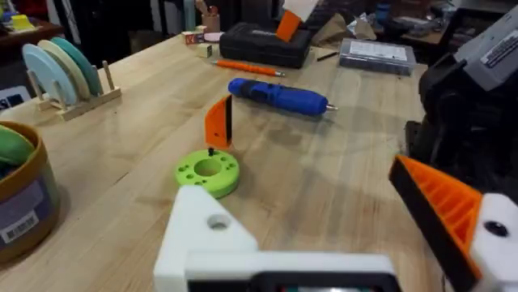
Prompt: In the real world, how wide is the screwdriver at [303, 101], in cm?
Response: approximately 4.2 cm

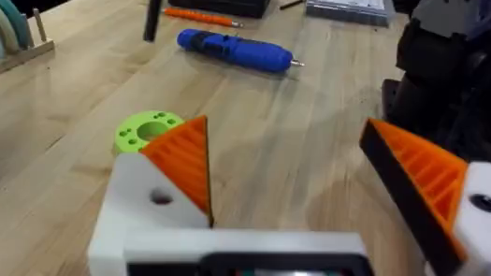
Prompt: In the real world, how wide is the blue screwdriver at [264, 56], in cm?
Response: approximately 4.6 cm

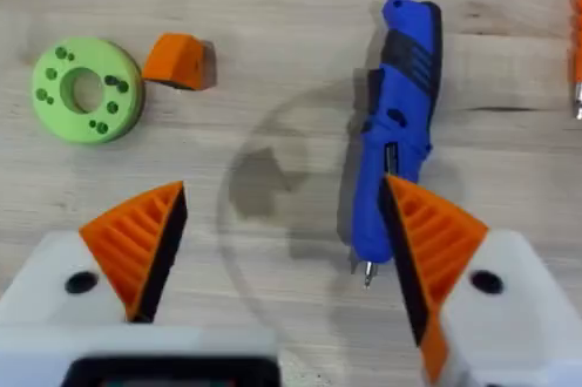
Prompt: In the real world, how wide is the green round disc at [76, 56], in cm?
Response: approximately 9.0 cm

